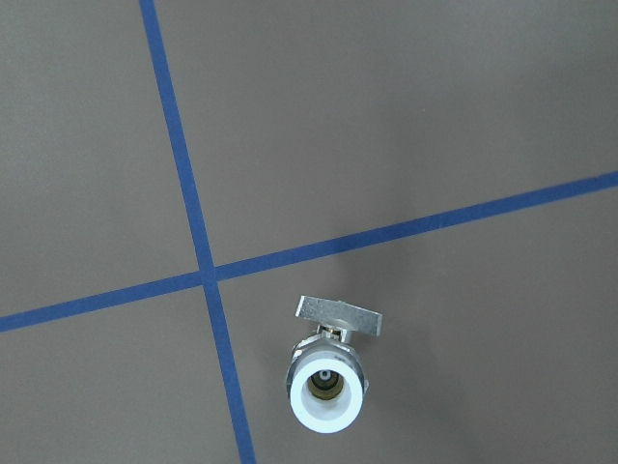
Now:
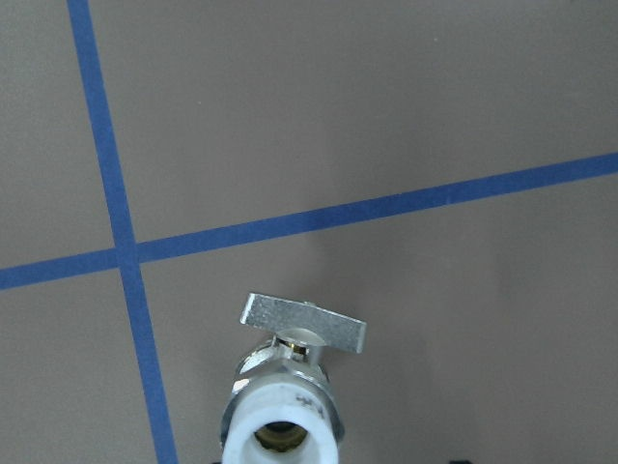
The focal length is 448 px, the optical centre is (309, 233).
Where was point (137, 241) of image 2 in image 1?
[215, 265]
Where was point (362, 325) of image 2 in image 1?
[379, 316]
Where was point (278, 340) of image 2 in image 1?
[321, 328]
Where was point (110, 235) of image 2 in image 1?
[195, 261]
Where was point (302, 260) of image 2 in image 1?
[335, 274]
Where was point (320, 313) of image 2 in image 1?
[349, 308]
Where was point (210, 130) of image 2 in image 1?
[265, 183]
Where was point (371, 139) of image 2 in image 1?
[381, 183]
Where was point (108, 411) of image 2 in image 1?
[197, 392]
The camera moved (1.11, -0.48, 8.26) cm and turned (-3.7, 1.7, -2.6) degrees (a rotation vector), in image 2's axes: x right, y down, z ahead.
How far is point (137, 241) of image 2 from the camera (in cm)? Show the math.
Match in image 1: (215, 265)
Lens distortion: small
With the camera's turn undone = (215, 265) rotated by (3.7, -1.7, 2.6) degrees = (201, 232)
Disparity in x = 201 − 137 = 64 px
Pixels from centre = 201 − 309 = -108 px
Depth = (focal length × move right − pixels from centre × move ahead) ÷ disparity = (448 × 1.11 − (-108) × 8.26) ÷ 64 = (497.28 − (-892.08)) ÷ 64 = 1389.36 ÷ 64 = 21.7 cm
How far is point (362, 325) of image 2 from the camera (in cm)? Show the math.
Match in image 1: (379, 316)
Lens distortion: small
With the camera's turn undone = (379, 316) rotated by (3.7, -1.7, 2.6) degrees = (362, 289)
Disparity in y = 289 − 325 = -36 px
Pixels from centre = 289 − 233 = 56 px
Depth = (focal length × move down − pixels from centre × move ahead) ÷ disparity = (448 × (-0.48) − 56 × 8.26) ÷ (-36) = (-215.04 − 462.56) ÷ (-36) = -677.6 ÷ (-36) = 18.8 cm
